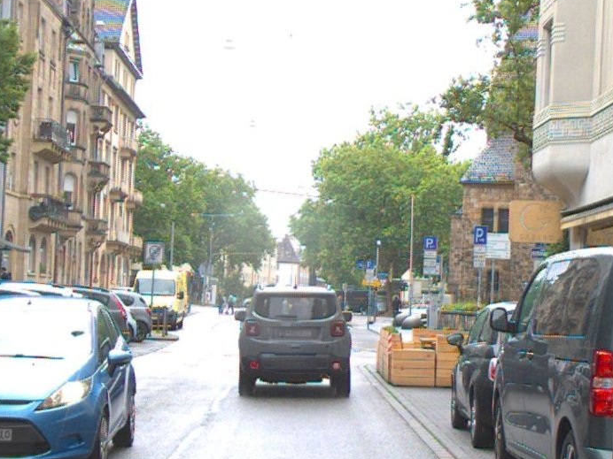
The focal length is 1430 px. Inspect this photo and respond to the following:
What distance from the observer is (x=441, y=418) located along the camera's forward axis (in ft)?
60.5

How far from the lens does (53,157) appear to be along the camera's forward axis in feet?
252

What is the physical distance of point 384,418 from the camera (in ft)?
60.1

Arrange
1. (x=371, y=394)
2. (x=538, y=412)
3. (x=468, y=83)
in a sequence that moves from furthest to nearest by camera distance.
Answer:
(x=468, y=83), (x=371, y=394), (x=538, y=412)

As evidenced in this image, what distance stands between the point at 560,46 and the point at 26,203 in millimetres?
46770

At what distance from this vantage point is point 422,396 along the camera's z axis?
22.5 metres

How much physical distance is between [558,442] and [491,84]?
3832 cm

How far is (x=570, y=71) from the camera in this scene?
29604 millimetres

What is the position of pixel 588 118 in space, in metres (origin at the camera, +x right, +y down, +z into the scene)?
(5.74, -2.16, 29.22)

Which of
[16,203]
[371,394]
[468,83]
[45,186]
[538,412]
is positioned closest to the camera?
[538,412]

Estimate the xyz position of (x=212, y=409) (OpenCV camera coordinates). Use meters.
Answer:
(-1.29, 2.34, 19.46)

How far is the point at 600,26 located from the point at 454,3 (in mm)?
17235

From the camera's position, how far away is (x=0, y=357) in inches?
470

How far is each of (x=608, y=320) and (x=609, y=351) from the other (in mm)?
195

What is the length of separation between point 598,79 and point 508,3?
20068 millimetres

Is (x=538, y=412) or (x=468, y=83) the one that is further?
(x=468, y=83)

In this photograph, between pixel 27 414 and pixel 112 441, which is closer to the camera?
pixel 27 414

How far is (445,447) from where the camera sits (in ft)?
48.9

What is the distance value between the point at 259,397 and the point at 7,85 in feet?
58.4

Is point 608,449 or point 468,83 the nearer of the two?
point 608,449

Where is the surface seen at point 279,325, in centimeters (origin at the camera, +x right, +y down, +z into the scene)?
(-42, 140, 2183)

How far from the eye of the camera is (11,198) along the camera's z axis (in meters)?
70.2

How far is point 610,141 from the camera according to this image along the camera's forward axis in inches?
1078
